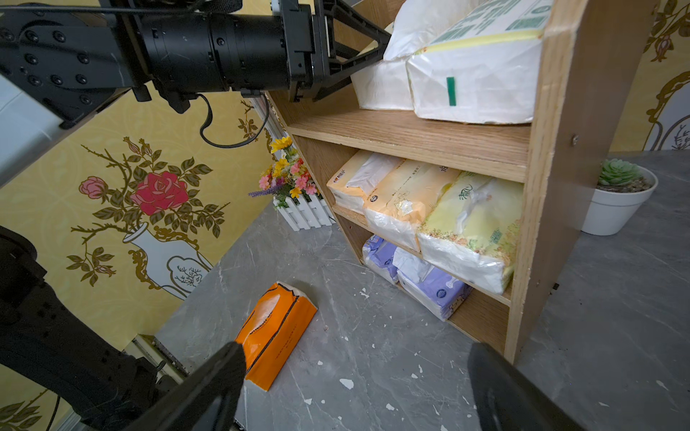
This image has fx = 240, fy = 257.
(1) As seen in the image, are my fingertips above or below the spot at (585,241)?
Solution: Below
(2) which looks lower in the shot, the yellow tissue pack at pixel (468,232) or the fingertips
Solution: The fingertips
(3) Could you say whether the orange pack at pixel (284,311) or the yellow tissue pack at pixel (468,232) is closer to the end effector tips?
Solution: The yellow tissue pack
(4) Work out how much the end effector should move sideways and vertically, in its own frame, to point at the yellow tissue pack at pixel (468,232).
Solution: Right 11.2 cm; down 3.2 cm
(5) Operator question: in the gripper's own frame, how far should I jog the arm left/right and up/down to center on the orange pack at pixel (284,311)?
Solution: Left 12.7 cm; down 25.3 cm
